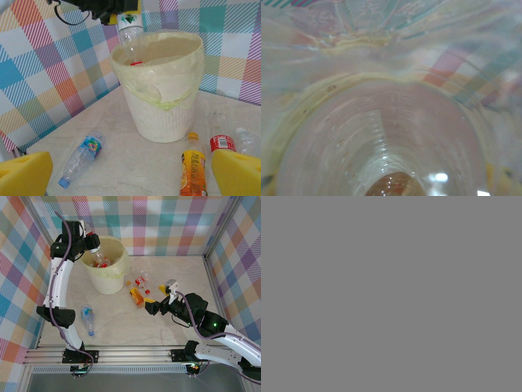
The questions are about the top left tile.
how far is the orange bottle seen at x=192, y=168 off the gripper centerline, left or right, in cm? Right: 15.7 centimeters.
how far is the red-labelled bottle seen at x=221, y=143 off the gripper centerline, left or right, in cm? Right: 24.9 centimeters.
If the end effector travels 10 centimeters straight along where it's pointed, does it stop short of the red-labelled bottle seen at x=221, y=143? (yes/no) Yes.
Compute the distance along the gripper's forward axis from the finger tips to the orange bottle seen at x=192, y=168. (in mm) 211 millimeters.
